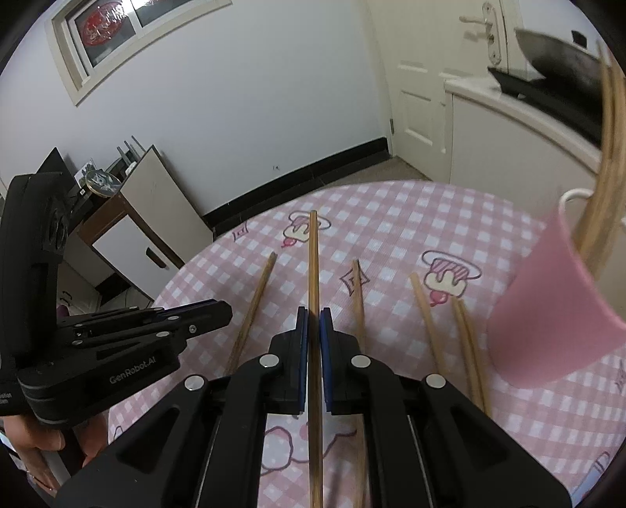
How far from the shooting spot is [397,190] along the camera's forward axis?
0.25 meters

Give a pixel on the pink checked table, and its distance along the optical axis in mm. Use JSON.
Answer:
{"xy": [411, 219], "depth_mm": 220}

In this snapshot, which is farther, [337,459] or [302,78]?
[302,78]

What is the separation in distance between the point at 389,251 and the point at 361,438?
5.97 inches

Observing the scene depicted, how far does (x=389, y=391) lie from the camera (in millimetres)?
63

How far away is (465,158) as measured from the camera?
379 millimetres

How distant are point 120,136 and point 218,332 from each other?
4.744 feet

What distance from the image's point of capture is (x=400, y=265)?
0.19m

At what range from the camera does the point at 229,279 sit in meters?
0.24

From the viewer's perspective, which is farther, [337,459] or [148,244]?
[148,244]

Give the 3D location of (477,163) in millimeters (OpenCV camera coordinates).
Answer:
(311, -171, 352)

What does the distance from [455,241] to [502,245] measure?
0.05m

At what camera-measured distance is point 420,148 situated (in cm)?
121.6

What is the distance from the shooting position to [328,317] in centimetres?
11.2

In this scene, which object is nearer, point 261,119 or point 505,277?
point 505,277

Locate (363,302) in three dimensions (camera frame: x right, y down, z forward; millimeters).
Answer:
(40, 37, 182)

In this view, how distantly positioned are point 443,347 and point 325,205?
0.19m

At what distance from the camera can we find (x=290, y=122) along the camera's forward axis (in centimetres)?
127.3

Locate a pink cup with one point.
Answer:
[556,313]
